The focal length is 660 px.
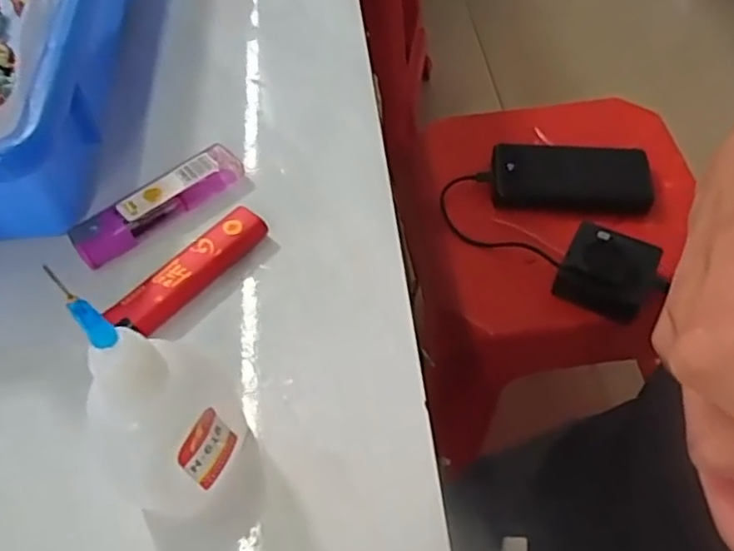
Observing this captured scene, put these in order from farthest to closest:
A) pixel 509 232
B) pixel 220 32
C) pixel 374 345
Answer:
pixel 509 232 > pixel 220 32 > pixel 374 345

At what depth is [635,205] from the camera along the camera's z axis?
26.24 inches

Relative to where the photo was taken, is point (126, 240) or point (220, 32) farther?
point (220, 32)

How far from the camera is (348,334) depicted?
0.862ft

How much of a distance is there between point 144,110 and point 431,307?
13.84 inches

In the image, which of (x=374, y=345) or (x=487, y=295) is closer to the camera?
(x=374, y=345)

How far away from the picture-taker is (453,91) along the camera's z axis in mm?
1910

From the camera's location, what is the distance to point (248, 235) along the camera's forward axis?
0.904 ft

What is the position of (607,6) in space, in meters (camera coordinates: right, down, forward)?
(0.738, -0.827, 2.040)

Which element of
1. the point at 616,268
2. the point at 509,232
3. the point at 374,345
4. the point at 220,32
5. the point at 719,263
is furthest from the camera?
the point at 509,232

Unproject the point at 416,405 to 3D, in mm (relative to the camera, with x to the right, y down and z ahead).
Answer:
(18, 47, 241)

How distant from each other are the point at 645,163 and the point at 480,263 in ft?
0.67

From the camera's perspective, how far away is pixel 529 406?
662mm

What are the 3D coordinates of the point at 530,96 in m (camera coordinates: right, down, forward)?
(0.508, -0.555, 2.063)

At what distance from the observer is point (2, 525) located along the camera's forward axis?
0.23m

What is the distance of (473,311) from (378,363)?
37.9 centimetres

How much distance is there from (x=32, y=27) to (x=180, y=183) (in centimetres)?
8.7

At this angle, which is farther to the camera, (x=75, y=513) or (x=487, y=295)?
(x=487, y=295)

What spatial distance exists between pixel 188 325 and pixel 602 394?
517mm

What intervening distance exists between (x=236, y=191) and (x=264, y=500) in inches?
5.62

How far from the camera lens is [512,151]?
69.6cm

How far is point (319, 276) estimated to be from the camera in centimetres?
28.0

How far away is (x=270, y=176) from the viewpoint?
31.0cm
